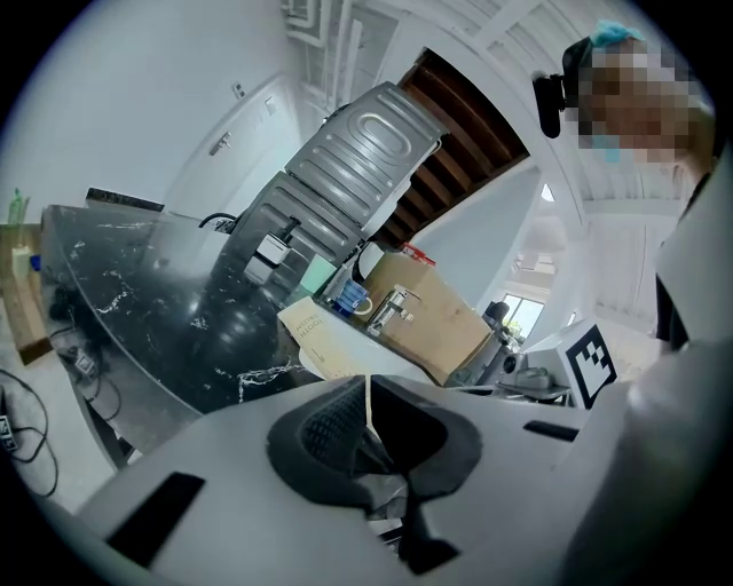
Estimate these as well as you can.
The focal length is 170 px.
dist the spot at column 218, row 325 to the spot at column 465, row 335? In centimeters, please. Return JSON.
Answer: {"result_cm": 85.1}
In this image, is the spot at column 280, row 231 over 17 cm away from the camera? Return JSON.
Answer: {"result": true}
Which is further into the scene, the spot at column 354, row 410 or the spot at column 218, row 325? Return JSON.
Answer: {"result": "spot at column 218, row 325"}
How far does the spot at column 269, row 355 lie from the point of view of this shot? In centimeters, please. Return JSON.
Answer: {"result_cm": 13.7}
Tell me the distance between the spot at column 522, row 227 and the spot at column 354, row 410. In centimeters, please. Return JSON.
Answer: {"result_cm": 150.7}
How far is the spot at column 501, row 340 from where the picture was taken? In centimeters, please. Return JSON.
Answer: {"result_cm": 122.6}
